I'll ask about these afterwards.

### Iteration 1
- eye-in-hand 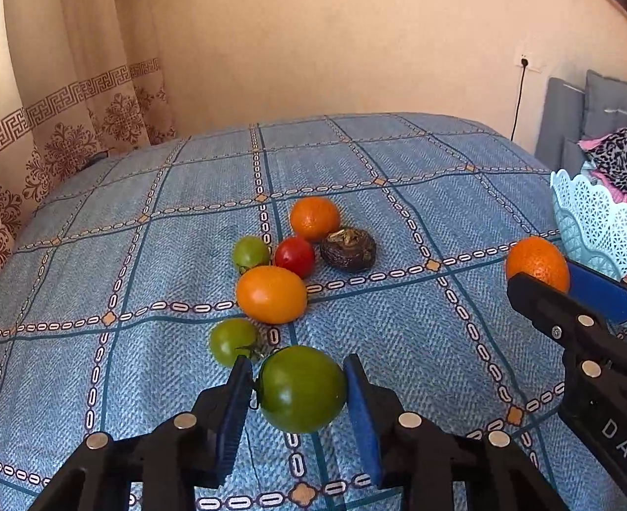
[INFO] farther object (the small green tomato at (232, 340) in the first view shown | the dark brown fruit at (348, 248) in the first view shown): The dark brown fruit
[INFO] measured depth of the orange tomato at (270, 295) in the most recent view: 17.5 cm

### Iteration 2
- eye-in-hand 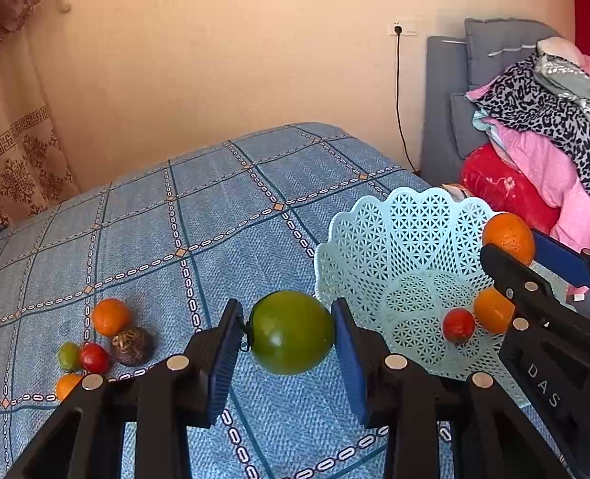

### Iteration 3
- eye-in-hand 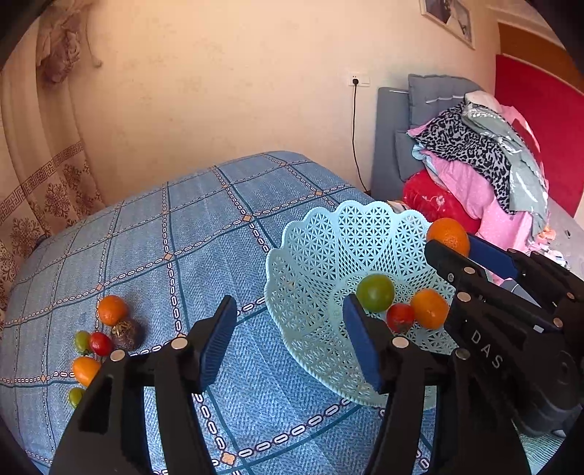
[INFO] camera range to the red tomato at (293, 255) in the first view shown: 20.9 cm
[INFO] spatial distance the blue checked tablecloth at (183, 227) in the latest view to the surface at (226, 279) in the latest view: 14.0 cm
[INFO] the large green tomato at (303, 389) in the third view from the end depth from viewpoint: 9.6 cm
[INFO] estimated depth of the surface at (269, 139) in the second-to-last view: 51.9 cm
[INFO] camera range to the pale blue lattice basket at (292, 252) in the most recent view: 20.9 cm
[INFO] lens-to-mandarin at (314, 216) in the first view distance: 23.2 cm
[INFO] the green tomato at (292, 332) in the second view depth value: 9.9 cm
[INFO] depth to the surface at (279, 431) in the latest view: 13.0 cm
